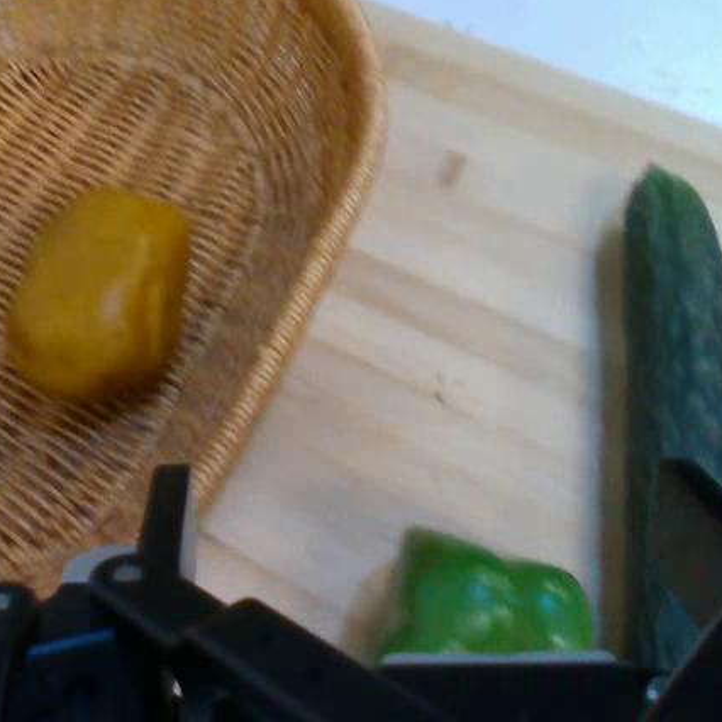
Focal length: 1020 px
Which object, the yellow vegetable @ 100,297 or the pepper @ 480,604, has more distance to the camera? The yellow vegetable.
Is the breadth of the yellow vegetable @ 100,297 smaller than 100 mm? Yes.
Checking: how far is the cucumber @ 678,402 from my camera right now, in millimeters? Around 364 mm.
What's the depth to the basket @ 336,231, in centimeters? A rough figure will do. Around 35 cm.
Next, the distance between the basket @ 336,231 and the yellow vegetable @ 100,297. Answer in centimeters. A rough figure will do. Around 9 cm.
